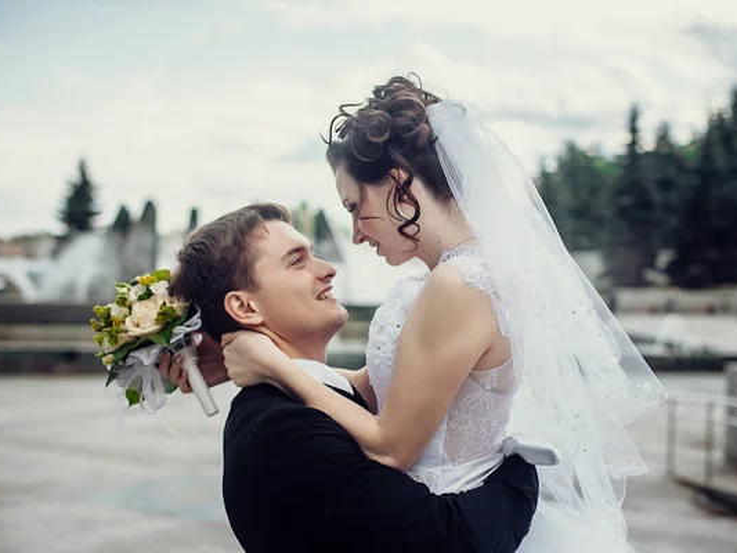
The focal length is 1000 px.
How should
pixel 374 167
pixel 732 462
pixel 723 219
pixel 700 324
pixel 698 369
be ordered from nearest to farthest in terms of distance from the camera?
pixel 374 167 → pixel 732 462 → pixel 698 369 → pixel 700 324 → pixel 723 219

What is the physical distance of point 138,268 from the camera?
25177mm

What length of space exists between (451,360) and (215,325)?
0.62m

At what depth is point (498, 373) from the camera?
2254mm

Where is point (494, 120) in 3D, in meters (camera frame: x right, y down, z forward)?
(0.35, -0.44, 2.79)

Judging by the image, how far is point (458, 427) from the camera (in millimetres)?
2268

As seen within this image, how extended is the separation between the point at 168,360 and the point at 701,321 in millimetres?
35064

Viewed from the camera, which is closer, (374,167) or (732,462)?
(374,167)

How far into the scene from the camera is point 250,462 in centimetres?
205

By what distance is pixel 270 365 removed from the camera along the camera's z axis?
217 centimetres

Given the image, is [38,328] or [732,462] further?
[38,328]

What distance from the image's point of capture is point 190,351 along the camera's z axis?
2.39 metres

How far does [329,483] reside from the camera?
1967mm

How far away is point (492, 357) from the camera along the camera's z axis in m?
2.22

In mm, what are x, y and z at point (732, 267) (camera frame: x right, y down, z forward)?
(15300, -378, 41843)

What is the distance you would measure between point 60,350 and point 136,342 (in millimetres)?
15242

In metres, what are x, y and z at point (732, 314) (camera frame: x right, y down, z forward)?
(14.52, 1.52, 39.72)

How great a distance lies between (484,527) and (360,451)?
294mm

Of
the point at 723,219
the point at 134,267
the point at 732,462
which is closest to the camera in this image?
the point at 732,462

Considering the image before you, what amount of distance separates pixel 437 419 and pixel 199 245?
0.71m

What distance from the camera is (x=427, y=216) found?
7.70 feet

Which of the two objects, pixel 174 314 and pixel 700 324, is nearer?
pixel 174 314

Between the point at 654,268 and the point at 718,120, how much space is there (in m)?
8.24
